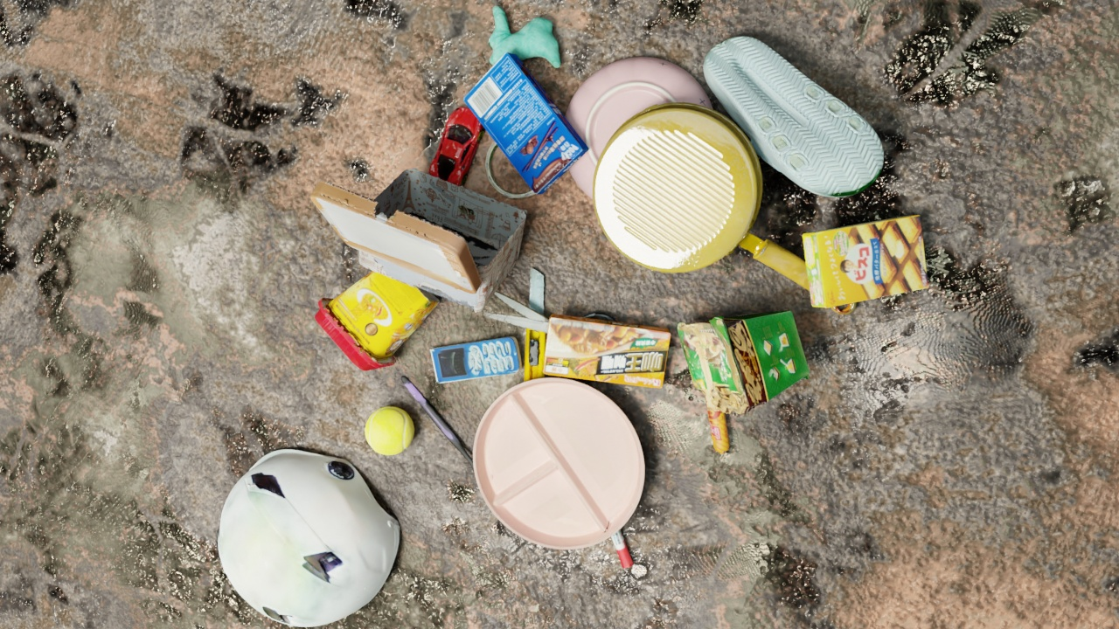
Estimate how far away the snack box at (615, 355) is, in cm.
101.5
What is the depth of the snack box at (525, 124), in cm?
99.2
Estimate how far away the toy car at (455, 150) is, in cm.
103.7
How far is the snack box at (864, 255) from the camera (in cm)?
92.2
